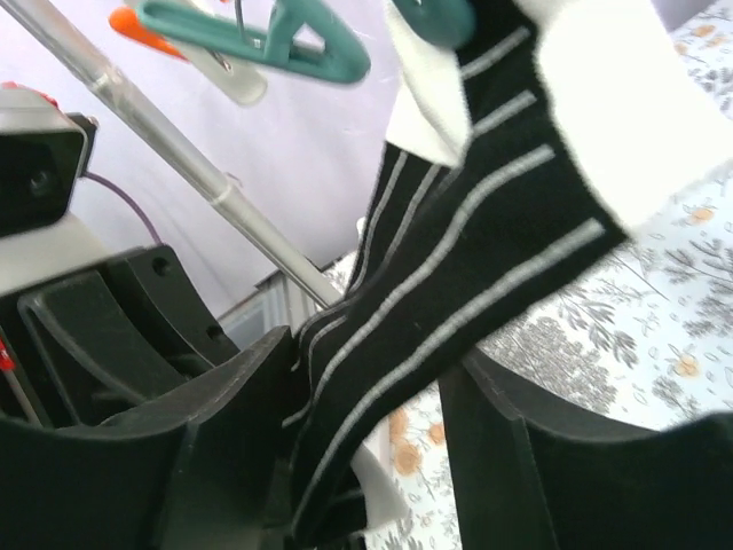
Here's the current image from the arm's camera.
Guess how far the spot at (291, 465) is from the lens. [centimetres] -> Depth: 12.4 centimetres.
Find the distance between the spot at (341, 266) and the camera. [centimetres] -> Depth: 62.6 centimetres.
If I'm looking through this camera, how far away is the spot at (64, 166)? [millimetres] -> Its depth is about 148 millimetres.
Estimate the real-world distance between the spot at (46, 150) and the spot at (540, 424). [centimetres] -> Roughly 15.8 centimetres in a straight line.
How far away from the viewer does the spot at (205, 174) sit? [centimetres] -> It's about 31.8 centimetres away.
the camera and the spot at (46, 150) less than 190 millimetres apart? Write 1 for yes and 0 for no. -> 1
